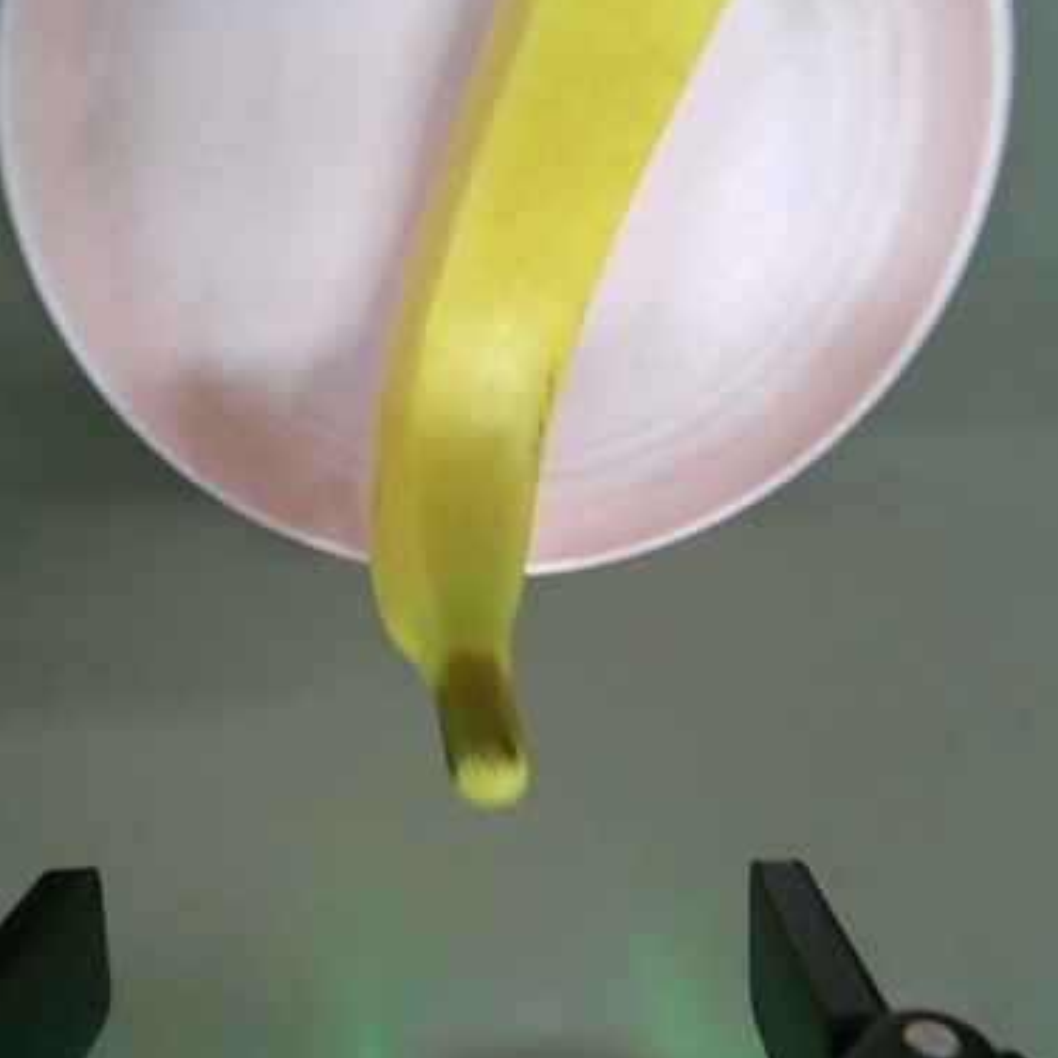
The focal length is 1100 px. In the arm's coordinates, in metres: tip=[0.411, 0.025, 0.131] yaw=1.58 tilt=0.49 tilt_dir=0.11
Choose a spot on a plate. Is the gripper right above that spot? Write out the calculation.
Plate: at (210, 173)
Going straight down, the gripper lands at: (424, 563)
Gap right in the picture ~ -0.041 m
Gap up in the picture ~ 0.066 m
Picture right, in the arm's axes = (cos(yaw), sin(yaw)) = (cos(1.58), sin(1.58)) = (-0.009, 1.000)
Picture up, in the arm's axes = (-sin(yaw), cos(yaw)) = (-1.000, -0.009)
Move = gap right * picture right + gap up * picture up = -0.041 * (-0.009, 1.000) + 0.066 * (-1.000, -0.009) = (-0.066, -0.042) m
Target = tip + move = (0.411, 0.025) + (-0.066, -0.042) = (0.345, -0.017) m
Length of the move = sqrt((-0.066)**2 + (-0.042)**2) = 0.078 m
Lined up (within 0.02 m)? 0.078 >= 0.02, so no
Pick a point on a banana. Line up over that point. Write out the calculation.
Banana: at (554, 229)
Going straight down, the gripper lands at: (424, 563)
Gap right in the picture ~ 0.029 m
Gap up in the picture ~ 0.063 m
Picture right, in the arm's axes = (cos(yaw), sin(yaw)) = (cos(1.58), sin(1.58)) = (-0.009, 1.000)
Picture up, in the arm's axes = (-sin(yaw), cos(yaw)) = (-1.000, -0.009)
Move = gap right * picture right + gap up * picture up = 0.029 * (-0.009, 1.000) + 0.063 * (-1.000, -0.009) = (-0.063, 0.028) m
Target = tip + move = (0.411, 0.025) + (-0.063, 0.028) = (0.348, 0.053) m
Length of the move = sqrt((-0.063)**2 + 0.028**2) = 0.069 m
Lined up before moving (within 0.02 m)? 0.069 >= 0.02, so no
